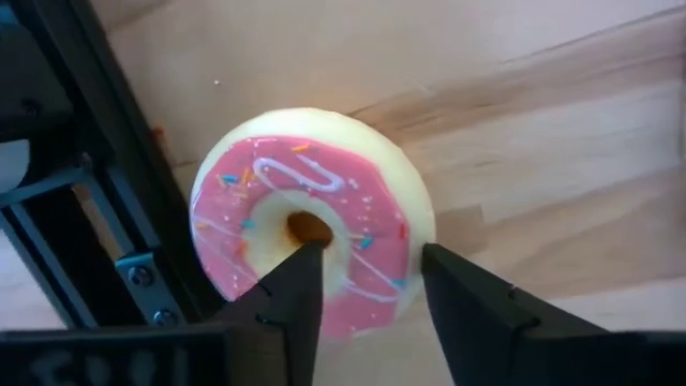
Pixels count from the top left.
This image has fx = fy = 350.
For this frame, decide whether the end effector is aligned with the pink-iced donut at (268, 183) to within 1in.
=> No
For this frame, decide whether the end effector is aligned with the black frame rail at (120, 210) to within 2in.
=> No
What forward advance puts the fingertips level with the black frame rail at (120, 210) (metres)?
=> About 0.02m along the axis.
